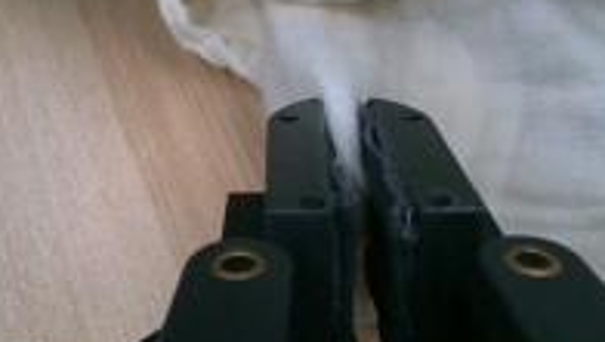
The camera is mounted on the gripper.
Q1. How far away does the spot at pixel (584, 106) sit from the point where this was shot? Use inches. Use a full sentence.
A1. Looking through the camera, the spot at pixel (584, 106) is about 4.3in away.

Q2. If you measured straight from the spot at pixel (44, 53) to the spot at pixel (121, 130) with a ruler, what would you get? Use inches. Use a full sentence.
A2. A string stretched from the spot at pixel (44, 53) to the spot at pixel (121, 130) would measure 1.1in.

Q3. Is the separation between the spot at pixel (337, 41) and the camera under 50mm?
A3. no

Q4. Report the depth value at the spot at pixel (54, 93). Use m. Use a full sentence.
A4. Seen from the camera, the spot at pixel (54, 93) lies at a depth of 0.136m.

